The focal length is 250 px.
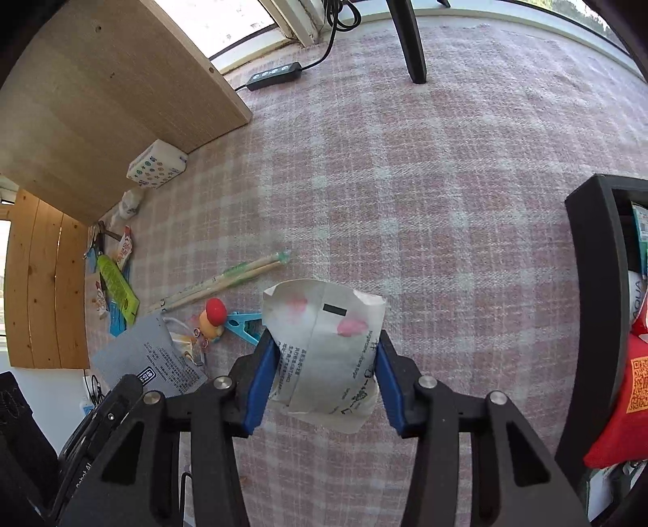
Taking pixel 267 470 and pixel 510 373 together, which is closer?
pixel 510 373

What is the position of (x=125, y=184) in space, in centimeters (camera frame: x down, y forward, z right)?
(-13.7, 28.6, -31.8)

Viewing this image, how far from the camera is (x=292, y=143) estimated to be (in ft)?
0.636

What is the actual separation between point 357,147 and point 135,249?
318mm

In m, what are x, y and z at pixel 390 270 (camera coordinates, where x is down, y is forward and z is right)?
(0.000, 0.156, 0.042)

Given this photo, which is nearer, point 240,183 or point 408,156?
point 408,156

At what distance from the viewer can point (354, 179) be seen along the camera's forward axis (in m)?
0.171

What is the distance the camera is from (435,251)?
146 millimetres

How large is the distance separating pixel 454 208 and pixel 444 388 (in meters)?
0.116

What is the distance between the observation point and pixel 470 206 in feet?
0.458

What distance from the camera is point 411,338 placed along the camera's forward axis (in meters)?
0.146

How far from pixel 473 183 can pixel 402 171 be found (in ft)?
0.166

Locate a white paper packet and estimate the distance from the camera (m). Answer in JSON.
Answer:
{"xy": [324, 345], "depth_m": 0.098}

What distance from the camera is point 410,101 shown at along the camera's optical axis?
160mm

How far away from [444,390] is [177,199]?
30.2cm

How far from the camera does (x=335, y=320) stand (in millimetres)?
99

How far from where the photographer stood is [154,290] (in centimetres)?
24.8

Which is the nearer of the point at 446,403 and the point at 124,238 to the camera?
the point at 446,403
